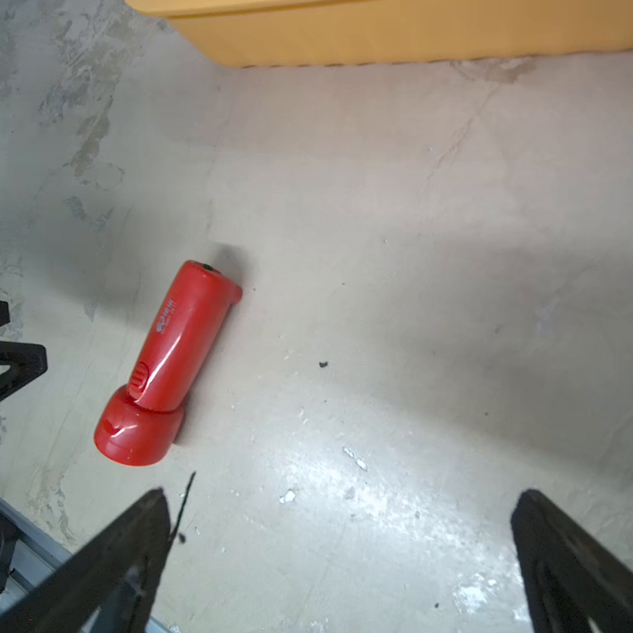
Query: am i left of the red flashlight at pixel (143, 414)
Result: No
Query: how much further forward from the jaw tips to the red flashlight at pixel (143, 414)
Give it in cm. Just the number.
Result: 10.4
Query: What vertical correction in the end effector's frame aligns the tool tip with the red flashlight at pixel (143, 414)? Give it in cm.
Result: down 6.0
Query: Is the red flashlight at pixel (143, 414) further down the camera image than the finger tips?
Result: No
